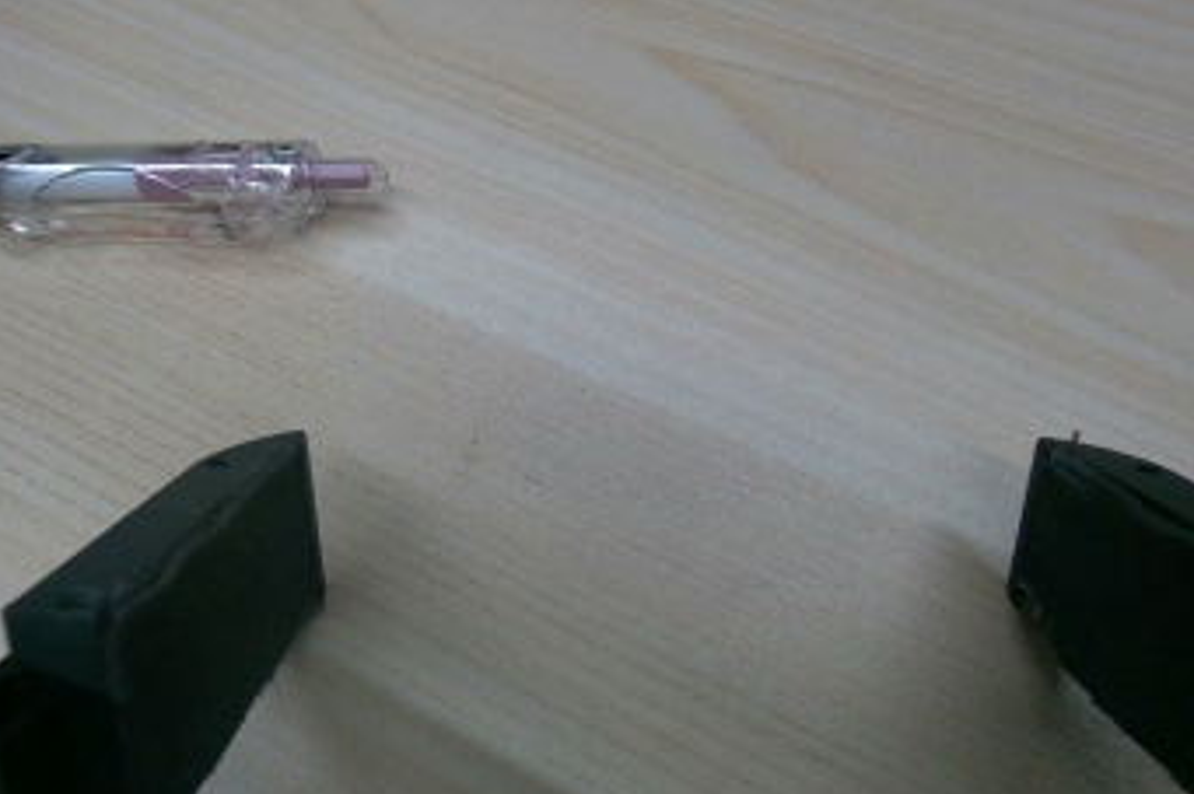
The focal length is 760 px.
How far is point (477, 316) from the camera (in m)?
0.118
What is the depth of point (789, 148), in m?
0.134
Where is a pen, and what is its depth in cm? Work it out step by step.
Location: (204, 194)
Endpoints: (120, 145), (120, 239)
Size in the image = 239 - 145 = 94 px
Real size ≈ 1.5 cm
Depth = focal length × real size / size in the image = 760 × 1.5 / 94 = 12.1 cm
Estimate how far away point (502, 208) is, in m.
0.128
